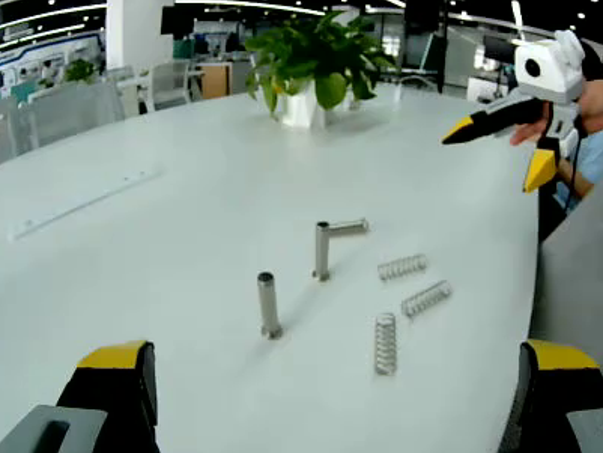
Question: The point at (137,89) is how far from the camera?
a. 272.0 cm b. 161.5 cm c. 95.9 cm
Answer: a

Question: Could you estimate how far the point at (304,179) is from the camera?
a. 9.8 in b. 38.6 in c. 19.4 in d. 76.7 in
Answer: c

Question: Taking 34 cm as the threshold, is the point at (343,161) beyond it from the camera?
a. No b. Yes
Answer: b

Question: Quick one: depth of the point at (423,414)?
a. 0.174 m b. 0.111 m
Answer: a

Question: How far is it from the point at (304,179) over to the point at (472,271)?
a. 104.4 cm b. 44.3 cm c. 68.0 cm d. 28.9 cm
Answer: d

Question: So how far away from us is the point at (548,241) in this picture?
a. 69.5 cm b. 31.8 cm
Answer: b

